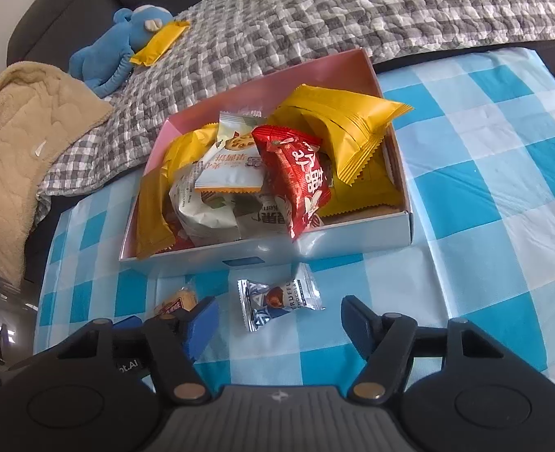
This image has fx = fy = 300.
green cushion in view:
N
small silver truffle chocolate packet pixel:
(276, 302)
